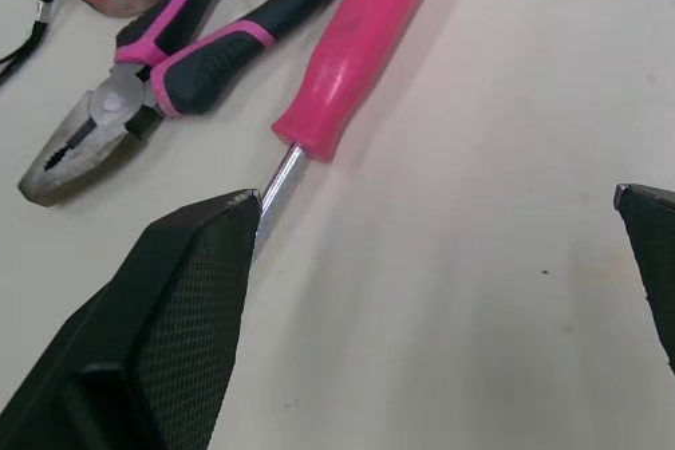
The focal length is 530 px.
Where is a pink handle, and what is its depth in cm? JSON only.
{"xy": [354, 48], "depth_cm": 16.2}
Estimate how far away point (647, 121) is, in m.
0.151
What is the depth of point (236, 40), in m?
0.178
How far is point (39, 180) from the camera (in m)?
0.171
